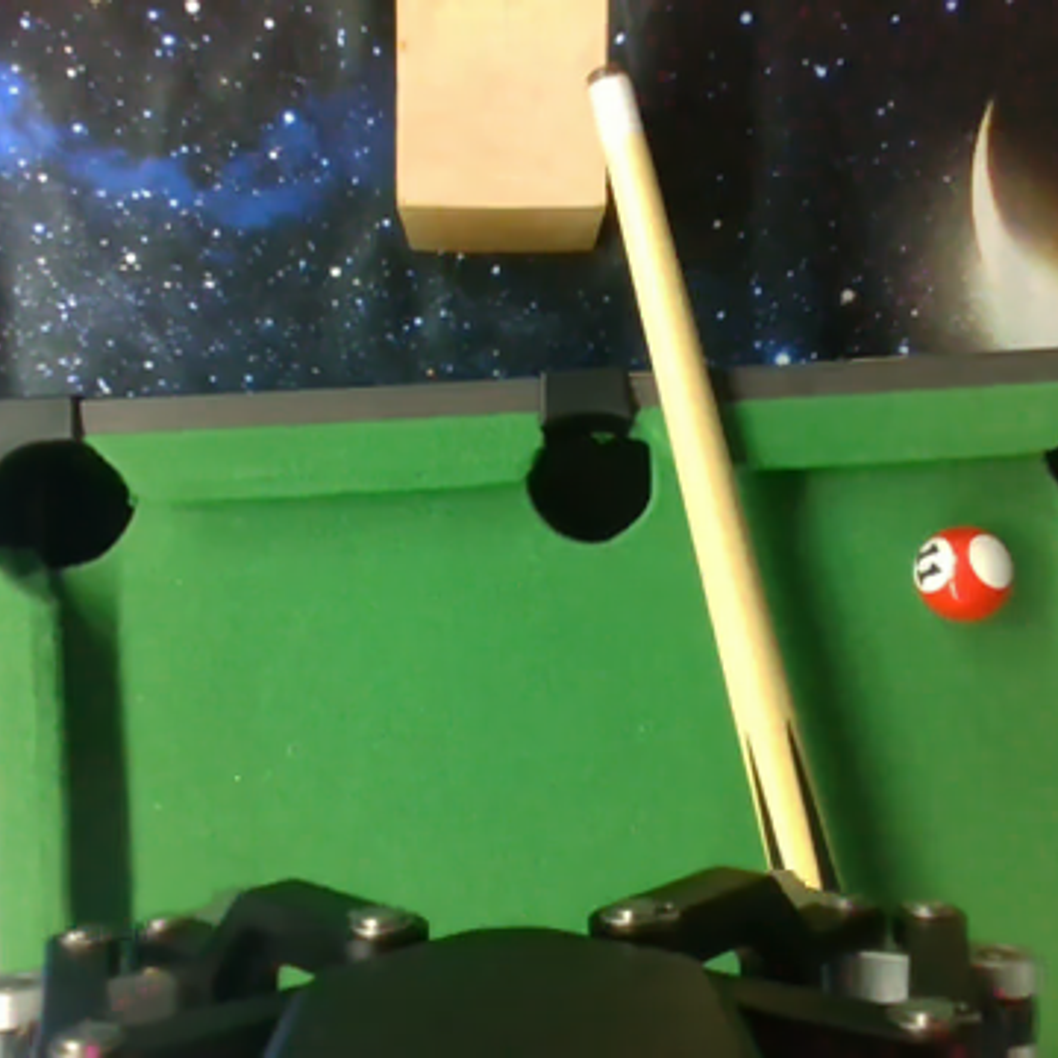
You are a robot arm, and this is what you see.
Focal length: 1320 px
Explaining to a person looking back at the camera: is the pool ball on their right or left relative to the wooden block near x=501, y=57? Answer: Left
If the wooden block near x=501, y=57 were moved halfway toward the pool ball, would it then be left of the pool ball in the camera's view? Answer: Yes
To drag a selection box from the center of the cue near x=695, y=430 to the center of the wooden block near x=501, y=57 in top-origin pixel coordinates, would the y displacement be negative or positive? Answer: Negative
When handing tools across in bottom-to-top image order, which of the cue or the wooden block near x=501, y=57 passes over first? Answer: The cue
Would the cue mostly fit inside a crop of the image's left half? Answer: No
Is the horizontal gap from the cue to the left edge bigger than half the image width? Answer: Yes
